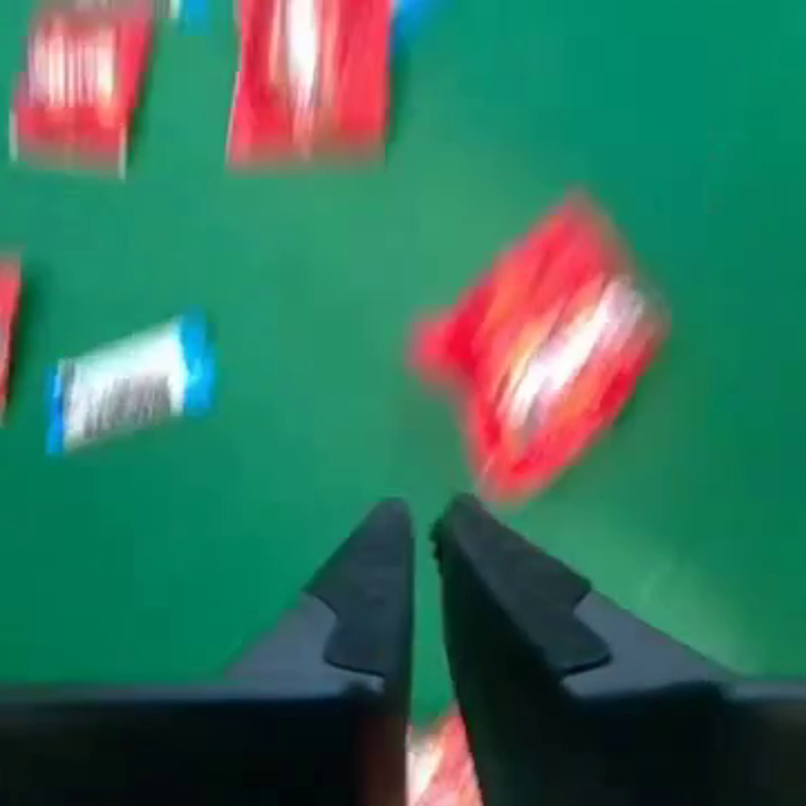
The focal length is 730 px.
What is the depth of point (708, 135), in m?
0.23
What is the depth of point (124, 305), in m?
0.33
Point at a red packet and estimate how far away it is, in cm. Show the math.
Position in the image: (540, 370)
Edge pixels: (465, 419), (634, 276)
Size in the image = sqrt((634 - 465)^2 + (419 - 276)^2) = 221 px
Real size ≈ 7.3 cm
Distance from the camera = focal length * real size / size in the image = 730 * 7.3 / 221 = 24.1 cm
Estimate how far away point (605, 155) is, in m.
0.24
